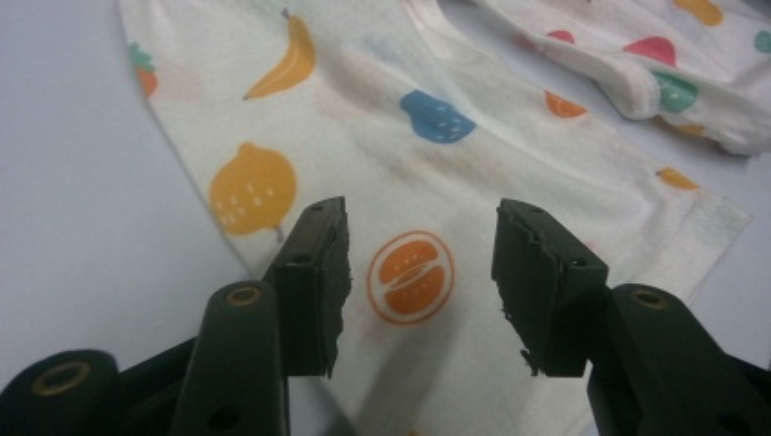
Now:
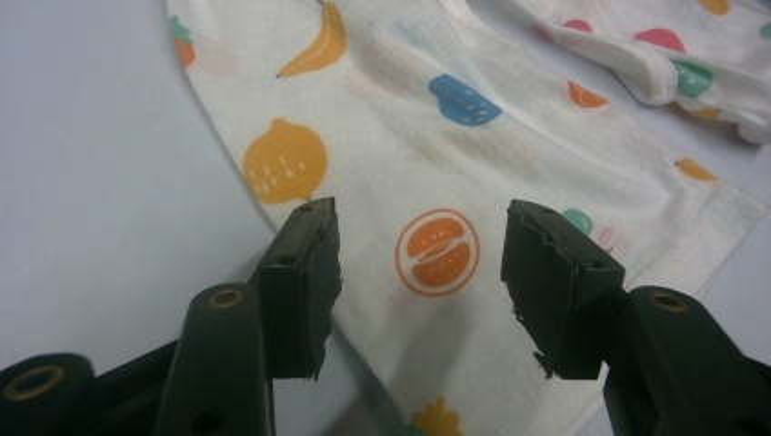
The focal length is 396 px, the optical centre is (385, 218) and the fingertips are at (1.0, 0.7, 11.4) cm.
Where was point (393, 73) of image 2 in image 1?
[364, 91]
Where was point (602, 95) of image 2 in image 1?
[581, 104]
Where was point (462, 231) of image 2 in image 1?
[436, 254]
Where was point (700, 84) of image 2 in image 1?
[684, 99]
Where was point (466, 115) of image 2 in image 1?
[439, 132]
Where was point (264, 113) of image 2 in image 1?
[231, 138]
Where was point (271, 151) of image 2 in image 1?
[239, 179]
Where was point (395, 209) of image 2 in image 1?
[367, 233]
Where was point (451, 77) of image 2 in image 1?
[423, 93]
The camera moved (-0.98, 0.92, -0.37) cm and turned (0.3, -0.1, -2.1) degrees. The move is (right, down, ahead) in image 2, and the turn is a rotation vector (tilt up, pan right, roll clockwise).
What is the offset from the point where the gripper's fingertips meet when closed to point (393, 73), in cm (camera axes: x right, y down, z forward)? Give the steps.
Match in image 1: (364, 91)
Lens distortion: small
Corrected for the turn = (364, 91) rotated by (-0.3, 0.1, 2.1) degrees = (369, 93)
Disparity in x = 369 - 393 = -24 px
Pixels from centre = 369 - 385 = -16 px
Depth = (focal length * move right - pixels from centre * move ahead) / disparity = (396 * (-0.98) - (-16) * (-0.37)) / (-24) = (-388.08 - 5.92) / (-24) = -394 / (-24) = 16.4 cm
Right of the camera = (x - centre x) * depth / focal length = (393 - 385) * 16.4 / 396 = 0.3 cm
Down from the camera = (y - centre y) * depth / focal length = (73 - 218) * 16.4 / 396 = -6.0 cm
From the fingertips = (right, down, depth) - fingertips = (0.3, -6.0, 16.4) - (1.0, 0.7, 11.4) = (-0.7, -6.7, 5.0) cm
If I closed now, would that point be between the fingertips? no
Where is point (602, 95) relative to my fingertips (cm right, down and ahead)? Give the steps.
Match in image 1: (581, 104)
Lens distortion: small
Corrected for the turn = (581, 104) rotated by (-0.3, 0.1, 2.1) degrees = (586, 113)
Disparity in y = 113 - 95 = 18 px
Pixels from centre = 113 - 218 = -105 px
Depth = (focal length * move down - pixels from centre * move ahead) / disparity = (396 * 0.92 - (-105) * (-0.37)) / 18 = (364.32 - 38.85) / 18 = 325.47 / 18 = 18.1 cm
Right of the camera = (x - centre x) * depth / focal length = (602 - 385) * 18.1 / 396 = 9.9 cm
Down from the camera = (y - centre y) * depth / focal length = (95 - 218) * 18.1 / 396 = -5.6 cm
From the fingertips = (right, down, depth) - fingertips = (9.9, -5.6, 18.1) - (1.0, 0.7, 11.4) = (8.9, -6.3, 6.7) cm
If I closed now, would that point be between the fingertips? no
